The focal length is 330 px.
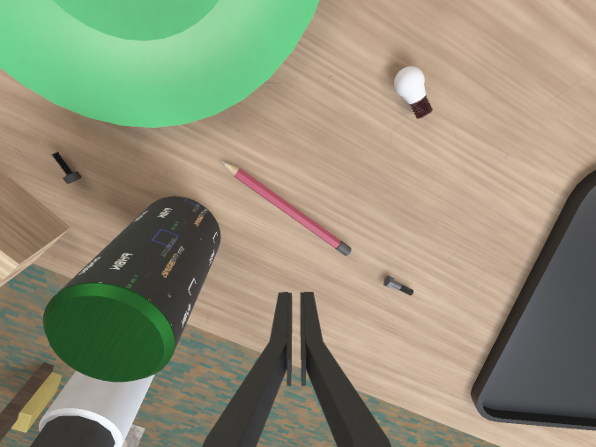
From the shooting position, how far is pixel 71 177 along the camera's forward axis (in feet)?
0.80

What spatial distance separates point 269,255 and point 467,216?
0.550ft

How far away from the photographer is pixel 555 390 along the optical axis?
357 millimetres

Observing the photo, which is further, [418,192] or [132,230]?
[418,192]

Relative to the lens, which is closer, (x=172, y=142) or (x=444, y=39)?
(x=444, y=39)

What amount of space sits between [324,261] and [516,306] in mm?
184

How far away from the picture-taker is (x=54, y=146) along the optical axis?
0.24m

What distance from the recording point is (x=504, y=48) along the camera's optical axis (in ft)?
0.71

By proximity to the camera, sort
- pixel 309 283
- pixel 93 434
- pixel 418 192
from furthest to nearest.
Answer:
pixel 93 434
pixel 309 283
pixel 418 192

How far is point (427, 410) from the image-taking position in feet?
1.23

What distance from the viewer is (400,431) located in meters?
1.74

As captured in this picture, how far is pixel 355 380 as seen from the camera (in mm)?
354

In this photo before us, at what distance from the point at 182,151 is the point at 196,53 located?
0.07 meters

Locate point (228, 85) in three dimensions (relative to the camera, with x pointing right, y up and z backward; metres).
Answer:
(-0.045, 0.090, -0.213)

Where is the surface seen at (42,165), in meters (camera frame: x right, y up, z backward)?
(-0.196, 0.045, -0.251)

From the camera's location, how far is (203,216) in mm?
251
